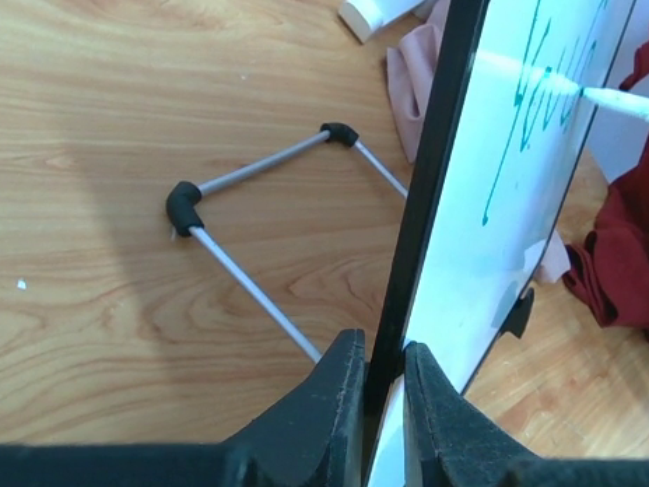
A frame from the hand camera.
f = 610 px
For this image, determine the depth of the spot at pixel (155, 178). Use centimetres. approximately 25.9 cm
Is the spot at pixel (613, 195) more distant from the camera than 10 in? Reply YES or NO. YES
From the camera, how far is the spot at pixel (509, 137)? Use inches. approximately 6.1 in
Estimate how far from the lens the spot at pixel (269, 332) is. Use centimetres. approximately 25.5 cm
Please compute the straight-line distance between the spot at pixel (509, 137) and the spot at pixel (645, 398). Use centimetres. approximately 43.1 cm
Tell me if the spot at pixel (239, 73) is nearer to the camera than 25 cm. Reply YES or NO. NO
